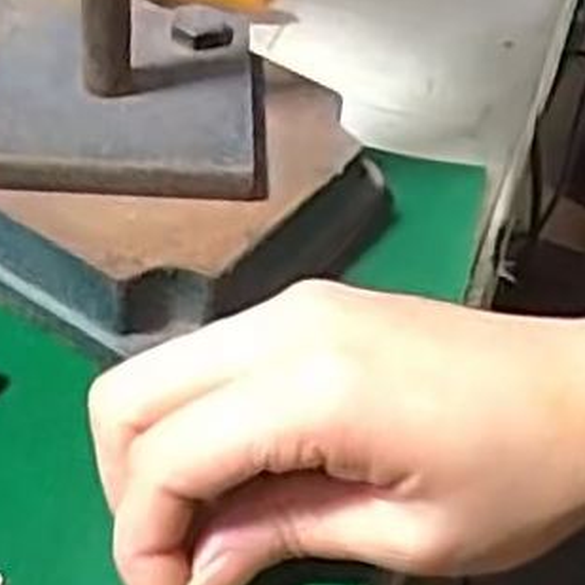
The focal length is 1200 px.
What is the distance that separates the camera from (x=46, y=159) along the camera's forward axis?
322 millimetres

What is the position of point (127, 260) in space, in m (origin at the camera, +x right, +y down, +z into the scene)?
(-0.043, -0.008, 0.312)

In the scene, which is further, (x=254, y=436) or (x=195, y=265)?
(x=195, y=265)

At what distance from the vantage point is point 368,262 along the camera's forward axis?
360mm

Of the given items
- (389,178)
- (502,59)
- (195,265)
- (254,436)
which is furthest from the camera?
(502,59)

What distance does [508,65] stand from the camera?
448 mm

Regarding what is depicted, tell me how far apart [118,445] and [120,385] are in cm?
1.4

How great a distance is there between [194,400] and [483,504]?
6.6 centimetres

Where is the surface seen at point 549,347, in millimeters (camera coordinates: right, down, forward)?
(56, 12, 267)

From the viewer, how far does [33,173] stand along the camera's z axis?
324 millimetres

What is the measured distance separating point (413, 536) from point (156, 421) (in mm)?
61

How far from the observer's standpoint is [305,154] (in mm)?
348

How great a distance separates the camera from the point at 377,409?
0.246 meters

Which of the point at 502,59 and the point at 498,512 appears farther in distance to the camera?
the point at 502,59

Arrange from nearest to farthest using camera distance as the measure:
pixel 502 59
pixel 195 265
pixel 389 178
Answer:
pixel 195 265 < pixel 389 178 < pixel 502 59

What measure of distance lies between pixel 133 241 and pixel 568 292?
0.600m

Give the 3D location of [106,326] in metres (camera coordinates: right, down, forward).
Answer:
(-0.050, 0.009, 0.320)

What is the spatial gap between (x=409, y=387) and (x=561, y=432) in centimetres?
3.6

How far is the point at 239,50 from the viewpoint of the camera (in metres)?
0.368

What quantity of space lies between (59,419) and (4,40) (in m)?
0.122

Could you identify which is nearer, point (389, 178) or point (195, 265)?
point (195, 265)

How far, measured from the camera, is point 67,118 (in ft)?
1.109

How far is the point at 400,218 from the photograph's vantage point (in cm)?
37.8
